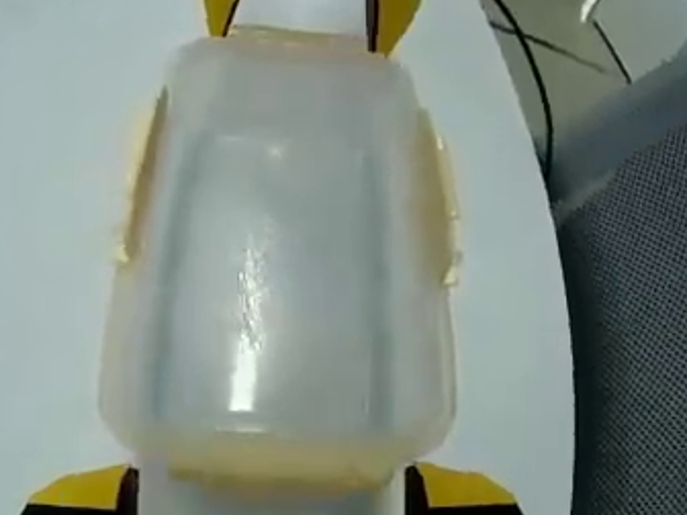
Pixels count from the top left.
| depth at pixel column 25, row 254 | 18.7 centimeters |
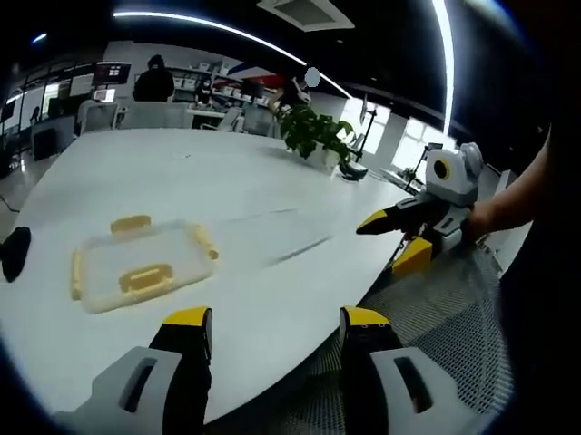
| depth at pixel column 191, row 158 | 52.6 centimeters |
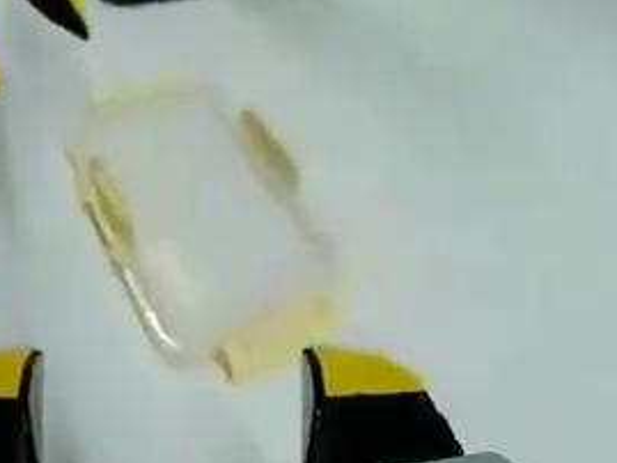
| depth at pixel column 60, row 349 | 20.1 centimeters |
